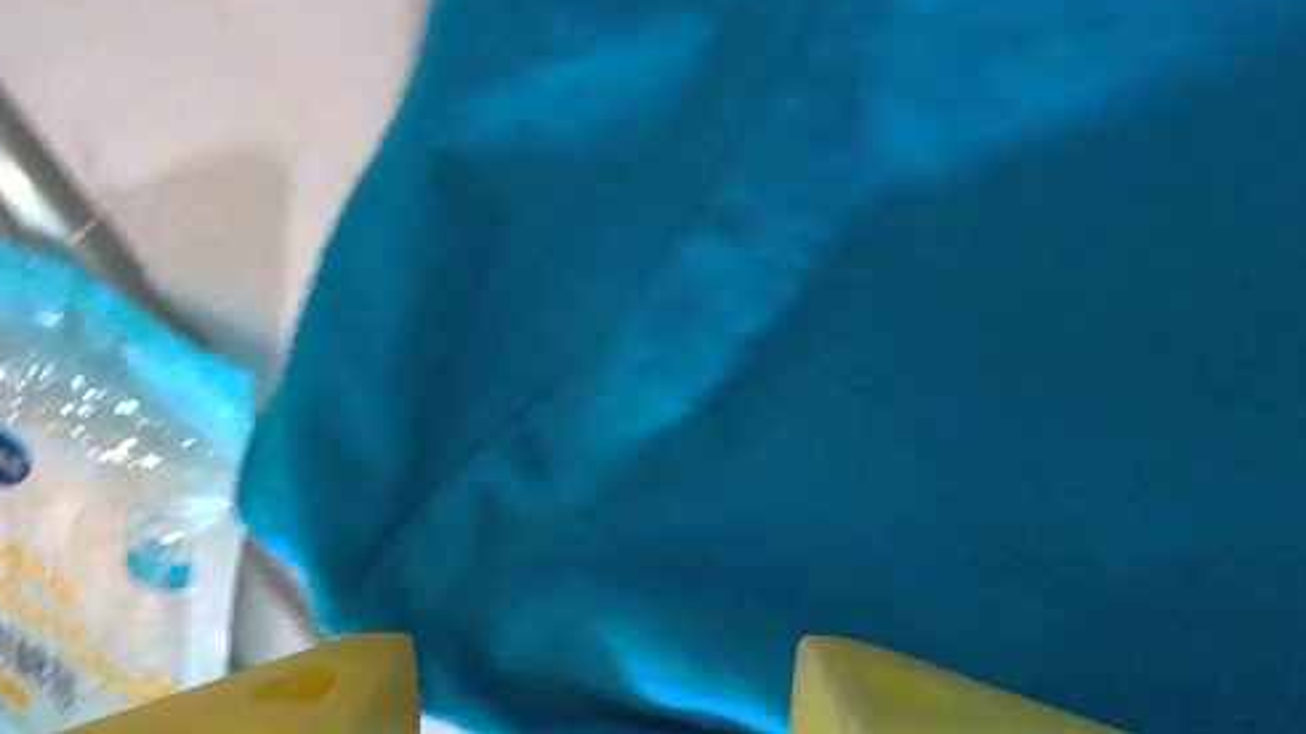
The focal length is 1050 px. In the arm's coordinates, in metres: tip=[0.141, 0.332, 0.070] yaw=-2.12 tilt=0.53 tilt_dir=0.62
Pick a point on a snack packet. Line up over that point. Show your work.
Snack packet: pixel (78, 495)
Going straight down, the gripper lands at: (749, 525)
Error right in the picture ≈ -0.148 m
Error up in the picture ≈ -0.036 m (measured parallel to the ground, though from here the point appears above the landing spot)
Picture right, in the arm's axes = (cos(yaw), sin(yaw)) = (cos(-2.12), sin(-2.12)) = (-0.522, -0.853)
Picture up, in the arm's axes = (-sin(yaw), cos(yaw)) = (0.853, -0.522)
Move = error right × picture right + error up × picture up = -0.148 × (-0.522, -0.853) + (-0.036) × (0.853, -0.522) = (0.047, 0.145) m
Goal = tip + move = (0.141, 0.332) + (0.047, 0.145) = (0.188, 0.477) m
Length of the move = √(0.047² + 0.145²) = 0.152 m
Lined up to begin with (within 0.02 m)? 0.152 ≥ 0.02, so no
